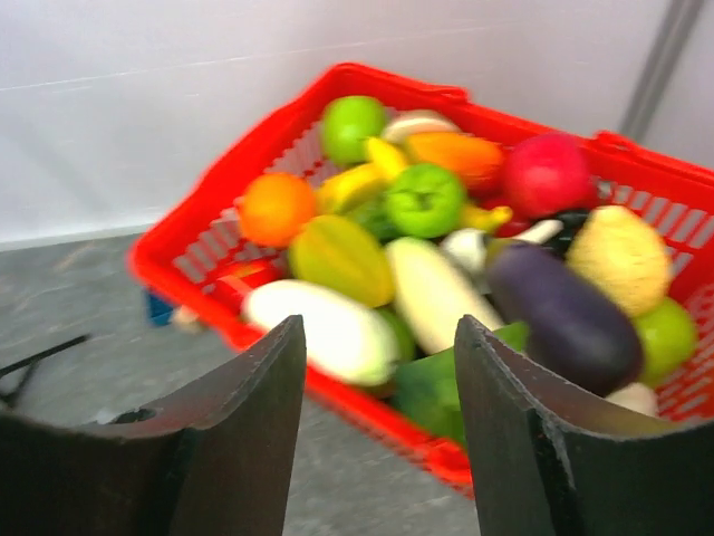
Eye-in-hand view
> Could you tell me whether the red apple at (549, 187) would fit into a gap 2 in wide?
nope
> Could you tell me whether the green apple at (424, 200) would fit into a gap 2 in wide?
nope
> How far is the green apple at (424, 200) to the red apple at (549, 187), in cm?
approx. 10.6 cm
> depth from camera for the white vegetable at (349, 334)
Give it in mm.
approx. 321 mm
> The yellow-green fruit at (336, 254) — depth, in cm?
approx. 38.1 cm
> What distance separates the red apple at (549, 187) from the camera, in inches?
approx. 15.9 in
